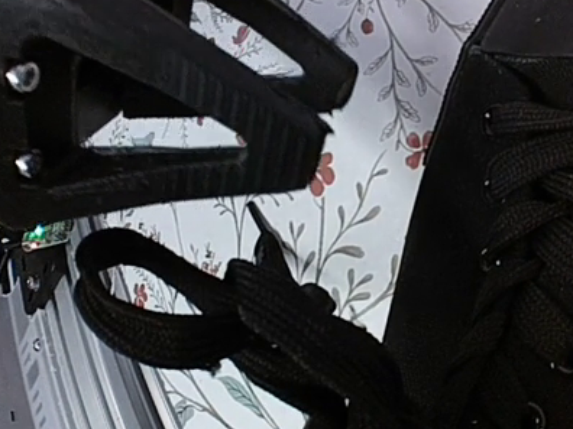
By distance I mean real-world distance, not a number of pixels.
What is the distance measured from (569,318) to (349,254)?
0.101 m

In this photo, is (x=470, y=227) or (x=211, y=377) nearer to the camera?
(x=470, y=227)

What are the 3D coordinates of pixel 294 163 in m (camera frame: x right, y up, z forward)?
(0.002, 0.010, 0.099)

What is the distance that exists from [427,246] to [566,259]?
0.043m

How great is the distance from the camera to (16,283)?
385 mm

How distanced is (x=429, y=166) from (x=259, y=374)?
0.073 meters

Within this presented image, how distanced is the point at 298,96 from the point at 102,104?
0.061m

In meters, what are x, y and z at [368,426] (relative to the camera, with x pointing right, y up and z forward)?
(0.014, -0.038, 0.081)

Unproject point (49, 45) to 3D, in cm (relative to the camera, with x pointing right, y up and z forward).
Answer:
(-4.8, 3.2, 8.6)

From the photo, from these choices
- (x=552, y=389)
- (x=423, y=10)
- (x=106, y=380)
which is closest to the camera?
(x=552, y=389)

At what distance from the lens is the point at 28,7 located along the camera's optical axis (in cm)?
7.6

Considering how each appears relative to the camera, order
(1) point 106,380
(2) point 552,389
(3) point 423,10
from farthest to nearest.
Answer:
1. (1) point 106,380
2. (3) point 423,10
3. (2) point 552,389

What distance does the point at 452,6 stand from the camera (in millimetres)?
167

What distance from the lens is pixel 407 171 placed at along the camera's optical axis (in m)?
0.169

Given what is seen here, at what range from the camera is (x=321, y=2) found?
212 millimetres

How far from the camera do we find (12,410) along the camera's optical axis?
0.365 metres

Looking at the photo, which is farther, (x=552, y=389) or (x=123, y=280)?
(x=123, y=280)

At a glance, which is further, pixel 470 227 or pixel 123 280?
pixel 123 280

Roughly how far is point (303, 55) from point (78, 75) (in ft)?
0.200

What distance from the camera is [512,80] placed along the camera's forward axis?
10.7 centimetres

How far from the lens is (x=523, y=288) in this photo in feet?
0.294

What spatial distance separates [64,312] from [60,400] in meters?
0.062

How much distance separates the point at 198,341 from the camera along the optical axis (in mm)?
93
